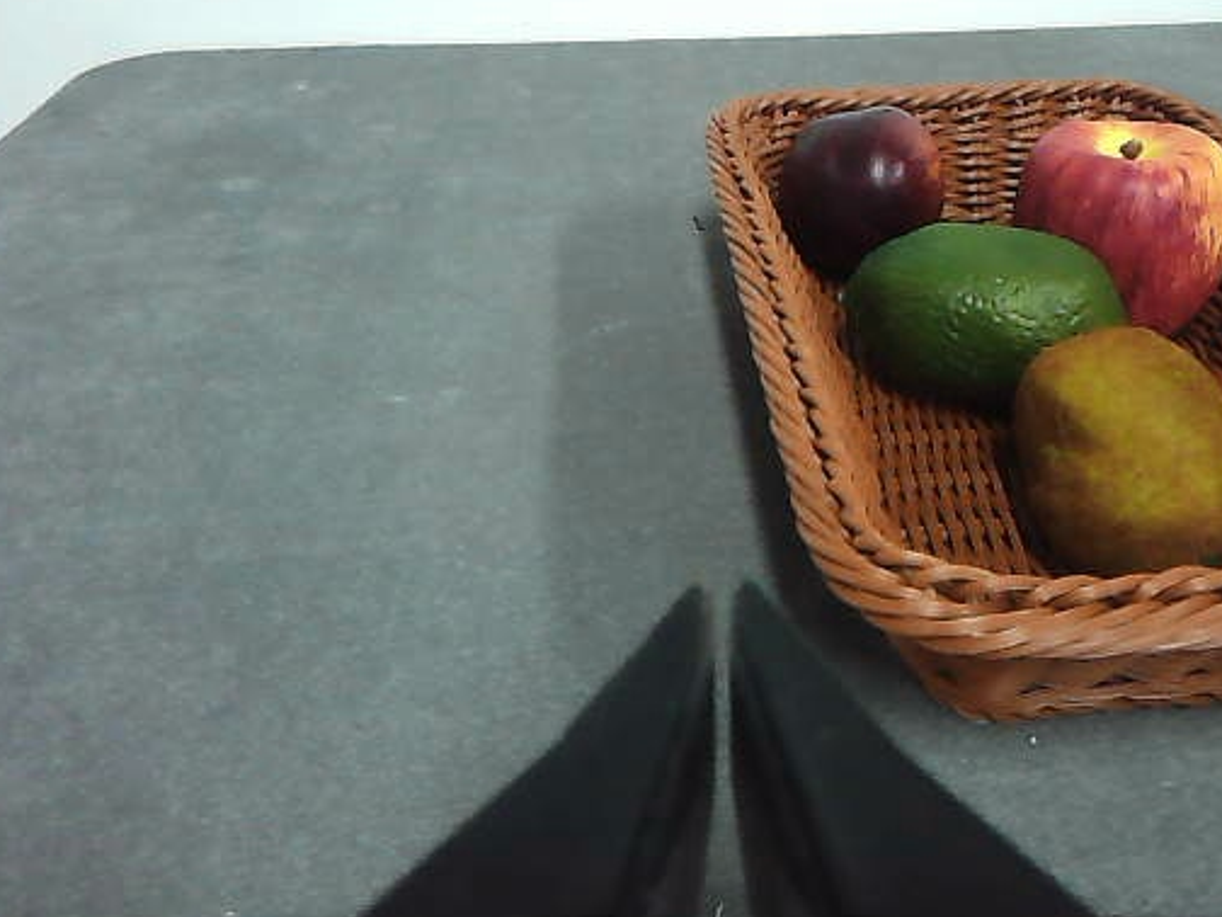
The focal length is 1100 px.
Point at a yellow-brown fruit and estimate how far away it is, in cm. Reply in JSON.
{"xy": [1135, 450], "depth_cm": 26.1}
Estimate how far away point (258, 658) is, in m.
0.271
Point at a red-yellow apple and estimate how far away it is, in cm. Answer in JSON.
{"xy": [1128, 207], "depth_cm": 34.1}
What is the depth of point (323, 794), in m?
0.239
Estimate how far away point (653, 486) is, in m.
0.328
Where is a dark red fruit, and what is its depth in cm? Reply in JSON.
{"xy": [859, 180], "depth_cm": 38.1}
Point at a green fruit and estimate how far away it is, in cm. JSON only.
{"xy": [978, 304], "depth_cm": 31.5}
